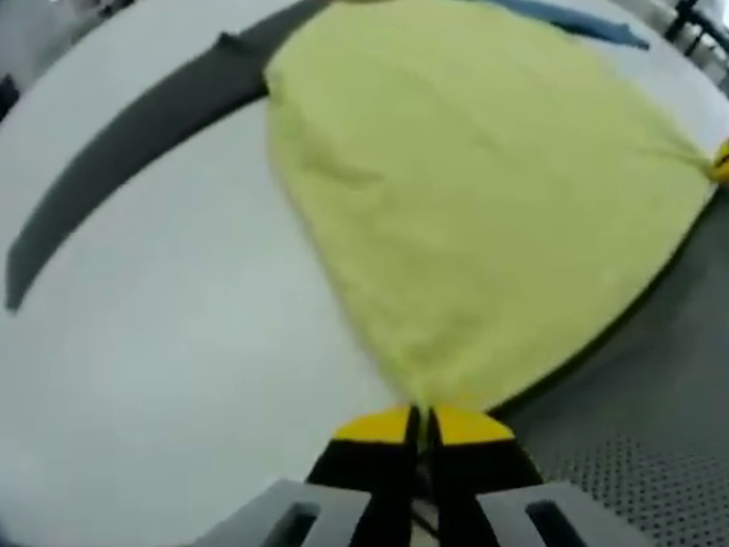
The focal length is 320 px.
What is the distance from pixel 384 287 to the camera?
139 mm

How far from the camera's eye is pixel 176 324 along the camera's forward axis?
0.140 m

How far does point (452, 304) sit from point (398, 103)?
5.28 inches

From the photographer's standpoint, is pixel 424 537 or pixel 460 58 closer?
pixel 424 537

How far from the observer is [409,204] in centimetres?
15.5

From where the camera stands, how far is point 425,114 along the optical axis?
0.181 m

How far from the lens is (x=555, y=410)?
12.2cm

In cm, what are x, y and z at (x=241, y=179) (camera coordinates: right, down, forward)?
(-7.2, -5.3, 17.1)

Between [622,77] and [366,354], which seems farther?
[622,77]

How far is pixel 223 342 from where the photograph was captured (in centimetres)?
13.6

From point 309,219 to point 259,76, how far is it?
152 mm

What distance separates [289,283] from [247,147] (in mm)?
98

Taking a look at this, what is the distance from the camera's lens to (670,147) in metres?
0.178

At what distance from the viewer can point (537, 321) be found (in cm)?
13.0

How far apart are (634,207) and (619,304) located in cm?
7.8

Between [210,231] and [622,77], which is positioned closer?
[210,231]

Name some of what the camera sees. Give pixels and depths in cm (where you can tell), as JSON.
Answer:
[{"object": "grey sleeve", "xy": [118, 147]}, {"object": "white tabletop", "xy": [152, 357], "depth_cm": 13.4}, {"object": "yellow garment", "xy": [466, 177], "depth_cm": 16.0}]

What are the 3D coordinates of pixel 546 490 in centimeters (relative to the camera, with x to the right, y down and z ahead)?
(3.9, 5.0, 5.2)
